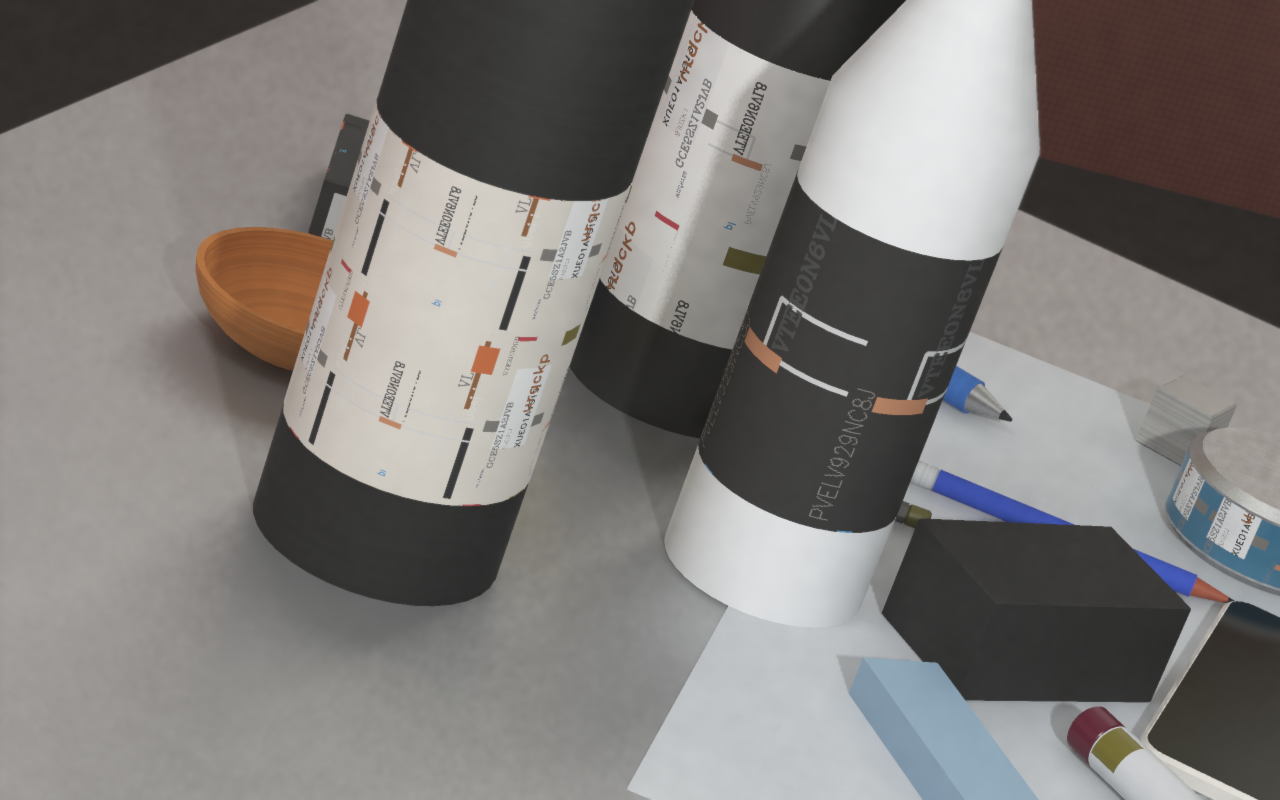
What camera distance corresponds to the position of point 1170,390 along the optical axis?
1516 mm

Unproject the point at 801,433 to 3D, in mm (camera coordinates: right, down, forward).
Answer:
(56, 12, 1248)

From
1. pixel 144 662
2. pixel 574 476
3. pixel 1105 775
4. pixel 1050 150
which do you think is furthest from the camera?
pixel 1050 150

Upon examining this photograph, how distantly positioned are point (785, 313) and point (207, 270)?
0.226m

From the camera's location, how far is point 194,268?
138.8cm

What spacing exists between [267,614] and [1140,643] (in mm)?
326

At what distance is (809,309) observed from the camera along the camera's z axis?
1.234 m

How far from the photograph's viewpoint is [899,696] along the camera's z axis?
4.020 feet

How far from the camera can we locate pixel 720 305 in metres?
1.369

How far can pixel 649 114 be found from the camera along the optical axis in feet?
3.799

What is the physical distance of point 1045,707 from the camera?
50.62 inches

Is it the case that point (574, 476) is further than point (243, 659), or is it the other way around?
point (574, 476)

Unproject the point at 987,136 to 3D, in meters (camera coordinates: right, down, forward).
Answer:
(0.116, -0.088, 1.205)

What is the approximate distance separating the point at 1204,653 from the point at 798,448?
0.654ft

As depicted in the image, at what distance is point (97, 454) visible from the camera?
4.044 feet

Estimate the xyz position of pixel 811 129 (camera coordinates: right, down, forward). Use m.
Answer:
(0.064, -0.101, 1.339)

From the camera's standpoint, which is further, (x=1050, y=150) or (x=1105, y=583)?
(x=1050, y=150)

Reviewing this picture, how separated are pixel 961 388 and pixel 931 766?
0.321 m

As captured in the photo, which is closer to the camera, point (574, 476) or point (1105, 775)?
point (1105, 775)

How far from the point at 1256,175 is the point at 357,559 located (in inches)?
143.41

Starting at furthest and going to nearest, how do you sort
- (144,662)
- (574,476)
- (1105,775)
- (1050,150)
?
(1050,150) → (574,476) → (1105,775) → (144,662)

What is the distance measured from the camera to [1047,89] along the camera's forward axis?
4615 mm

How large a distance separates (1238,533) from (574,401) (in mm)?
270
